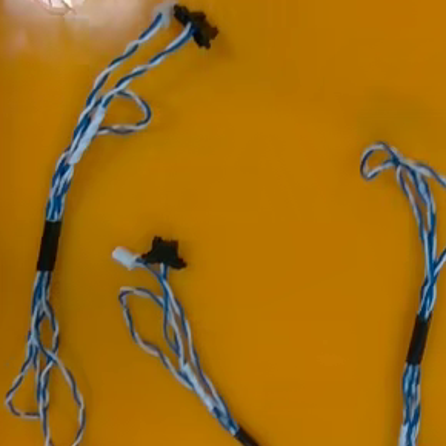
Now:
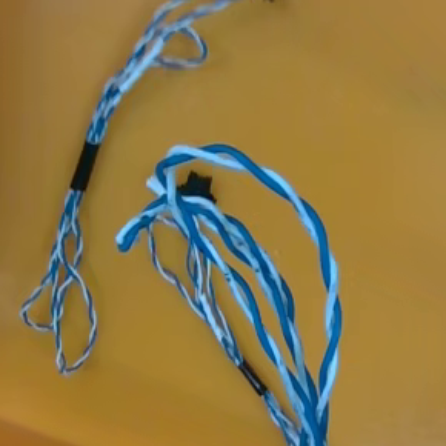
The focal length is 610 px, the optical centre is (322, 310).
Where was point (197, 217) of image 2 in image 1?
[168, 283]
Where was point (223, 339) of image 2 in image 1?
[215, 408]
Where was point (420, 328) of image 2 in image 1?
[426, 373]
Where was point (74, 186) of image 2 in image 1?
[41, 268]
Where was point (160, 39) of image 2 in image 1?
[100, 106]
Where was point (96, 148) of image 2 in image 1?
[57, 226]
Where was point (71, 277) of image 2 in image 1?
[51, 361]
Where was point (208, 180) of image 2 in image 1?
[174, 244]
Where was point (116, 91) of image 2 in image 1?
[67, 166]
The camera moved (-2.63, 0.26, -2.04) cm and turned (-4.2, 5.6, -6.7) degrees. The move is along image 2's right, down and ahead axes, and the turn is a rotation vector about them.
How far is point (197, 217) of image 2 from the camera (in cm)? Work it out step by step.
In image 1: (168, 283)
Lens distortion: small
Without the rotation = (168, 283) rotated by (4.2, -5.6, 6.7) degrees = (109, 214)
Disparity in x = 109 - 197 = -88 px
Pixels from centre = 109 - 322 = -213 px
Depth = (focal length * move right - pixels from centre * move ahead) / disparity = (610 * (-2.63) - (-213) * (-2.04)) / (-88) = (-1604.3 - 434.52) / (-88) = -2038.82 / (-88) = 23.2 cm
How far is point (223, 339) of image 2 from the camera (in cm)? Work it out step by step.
In image 1: (215, 408)
Lens distortion: small
Without the rotation = (215, 408) rotated by (4.2, -5.6, 6.7) degrees = (145, 348)
Disparity in x = 145 - 223 = -78 px
Pixels from centre = 145 - 322 = -177 px
Depth = (focal length * move right - pixels from centre * move ahead) / disparity = (610 * (-2.63) - (-177) * (-2.04)) / (-78) = (-1604.3 - 361.08) / (-78) = -1965.38 / (-78) = 25.2 cm
